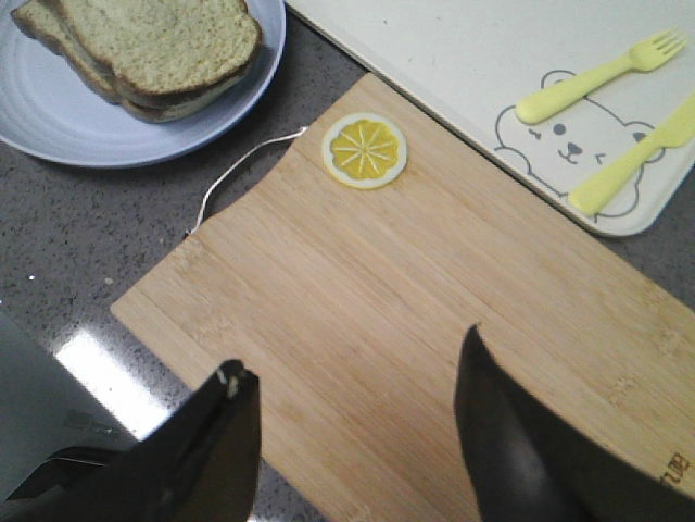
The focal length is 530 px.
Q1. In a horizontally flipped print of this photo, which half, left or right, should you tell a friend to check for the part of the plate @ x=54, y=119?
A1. Right

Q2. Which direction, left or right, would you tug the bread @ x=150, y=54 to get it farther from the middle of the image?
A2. Left

